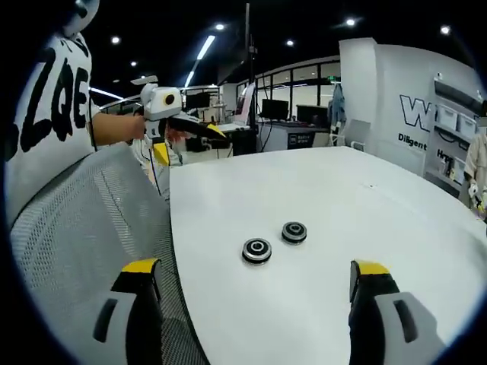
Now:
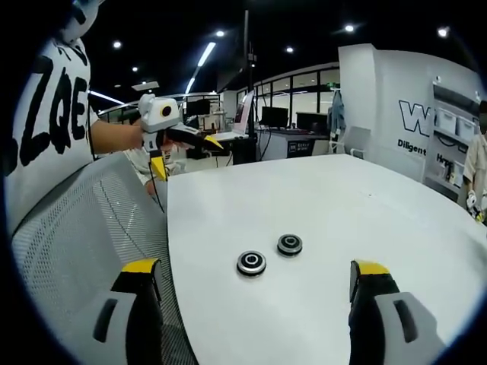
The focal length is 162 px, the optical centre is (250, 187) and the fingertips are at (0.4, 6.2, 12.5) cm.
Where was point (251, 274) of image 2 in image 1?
[257, 261]
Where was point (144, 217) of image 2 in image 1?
[146, 207]
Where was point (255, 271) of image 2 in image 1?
[260, 258]
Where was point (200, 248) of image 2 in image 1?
[204, 237]
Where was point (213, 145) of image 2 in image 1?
[216, 133]
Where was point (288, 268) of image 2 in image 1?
[292, 255]
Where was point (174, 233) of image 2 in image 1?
[177, 222]
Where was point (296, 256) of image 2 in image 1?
[301, 244]
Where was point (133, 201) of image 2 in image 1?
[135, 192]
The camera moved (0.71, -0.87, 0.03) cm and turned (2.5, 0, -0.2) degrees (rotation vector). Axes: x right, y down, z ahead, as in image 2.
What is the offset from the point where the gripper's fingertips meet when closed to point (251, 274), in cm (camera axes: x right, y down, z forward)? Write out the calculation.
In image 1: (257, 261)
Lens distortion: small
Corrected for the turn = (257, 261) rotated by (-2.5, 0, 0.2) degrees = (257, 270)
Disparity in x = 257 - 251 = 6 px, too small to triangulate
Depth by eye: about 20.8 cm
Right of the camera: about 0.2 cm
Down from the camera: about 12.4 cm
Offset = (right, down, depth) - fingertips = (0.2, 12.4, 20.8) - (0.4, 6.2, 12.5) = (-0.2, 6.2, 8.3) cm
If I closed now, would that point be between the fingertips? no
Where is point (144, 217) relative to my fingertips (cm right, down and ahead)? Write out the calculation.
In image 1: (146, 207)
Lens distortion: too large to triangulate
Depth by eye: about 26.7 cm
Right of the camera: about -21.0 cm
Down from the camera: about 5.8 cm
Offset = (right, down, depth) - fingertips = (-21.0, 5.8, 26.7) - (0.4, 6.2, 12.5) = (-21.4, -0.4, 14.2) cm
If I closed now, would that point be between the fingertips? no
